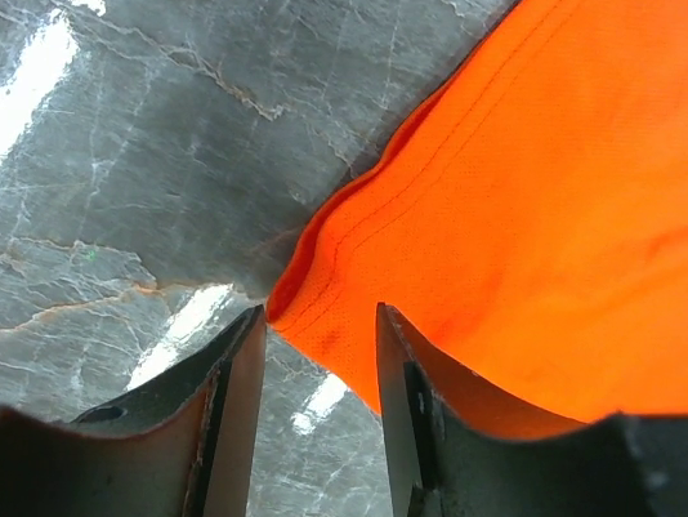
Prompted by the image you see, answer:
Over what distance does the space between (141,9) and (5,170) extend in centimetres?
5.6

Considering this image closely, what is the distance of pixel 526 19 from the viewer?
0.539 feet

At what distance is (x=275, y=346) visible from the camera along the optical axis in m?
0.180

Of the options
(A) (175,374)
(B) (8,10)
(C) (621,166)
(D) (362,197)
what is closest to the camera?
(A) (175,374)

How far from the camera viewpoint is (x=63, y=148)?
0.133m

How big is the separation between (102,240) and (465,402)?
0.378 feet

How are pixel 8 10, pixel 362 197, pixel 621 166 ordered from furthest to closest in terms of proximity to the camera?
pixel 621 166 > pixel 362 197 > pixel 8 10

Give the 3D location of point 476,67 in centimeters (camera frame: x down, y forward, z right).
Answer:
(-6.2, 16.4, 4.3)

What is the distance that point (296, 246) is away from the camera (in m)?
0.168

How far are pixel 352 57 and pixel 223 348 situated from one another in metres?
0.096

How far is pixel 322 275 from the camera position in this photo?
169 millimetres

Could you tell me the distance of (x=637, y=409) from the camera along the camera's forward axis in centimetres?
26.4

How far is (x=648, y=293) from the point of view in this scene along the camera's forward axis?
232 millimetres

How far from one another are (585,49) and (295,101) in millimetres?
104

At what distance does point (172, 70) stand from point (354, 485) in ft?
0.592

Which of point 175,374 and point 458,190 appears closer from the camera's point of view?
point 175,374

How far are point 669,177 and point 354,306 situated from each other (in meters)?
0.143

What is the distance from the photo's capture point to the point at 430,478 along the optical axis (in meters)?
0.078

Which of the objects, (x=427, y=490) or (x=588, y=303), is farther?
(x=588, y=303)

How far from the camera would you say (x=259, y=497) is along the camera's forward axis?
0.668 feet

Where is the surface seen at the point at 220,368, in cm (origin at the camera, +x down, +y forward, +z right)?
(2.1, 9.5, -2.3)

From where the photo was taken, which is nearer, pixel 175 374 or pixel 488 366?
pixel 175 374

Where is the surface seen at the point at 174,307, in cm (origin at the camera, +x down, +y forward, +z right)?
(1.6, 16.1, -5.5)
